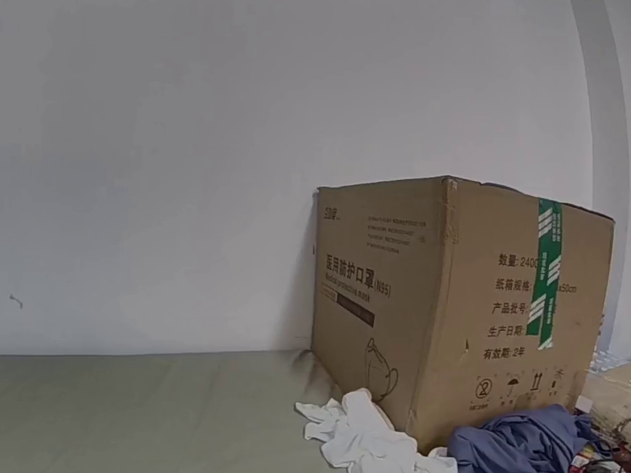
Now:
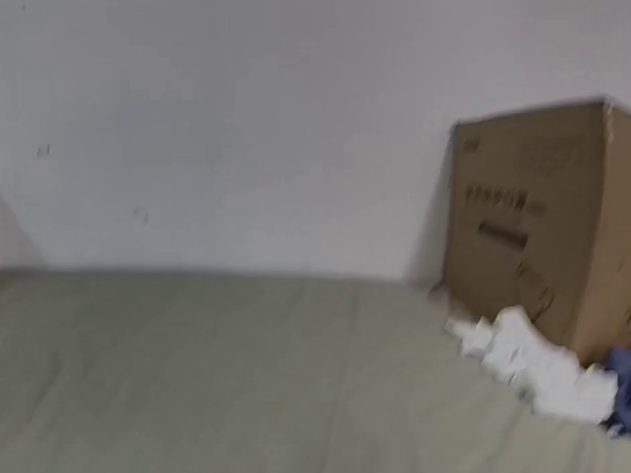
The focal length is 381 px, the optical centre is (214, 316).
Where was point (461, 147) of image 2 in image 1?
[322, 214]
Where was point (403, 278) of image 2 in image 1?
[270, 347]
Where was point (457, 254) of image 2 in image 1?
[322, 321]
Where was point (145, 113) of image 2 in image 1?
[14, 202]
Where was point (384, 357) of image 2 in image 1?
[217, 454]
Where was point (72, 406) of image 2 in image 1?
out of view
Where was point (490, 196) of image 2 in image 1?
[346, 268]
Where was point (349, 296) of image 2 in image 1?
[206, 377]
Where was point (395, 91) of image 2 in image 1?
[254, 165]
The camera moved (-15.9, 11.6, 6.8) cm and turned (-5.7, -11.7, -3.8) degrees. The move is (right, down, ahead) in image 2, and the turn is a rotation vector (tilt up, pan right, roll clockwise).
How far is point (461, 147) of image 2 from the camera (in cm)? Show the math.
In image 1: (322, 214)
Lens distortion: too large to triangulate
Estimated depth: about 88.2 cm
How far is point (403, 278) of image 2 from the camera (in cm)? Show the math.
In image 1: (270, 347)
Lens distortion: too large to triangulate
Estimated depth: about 106.0 cm
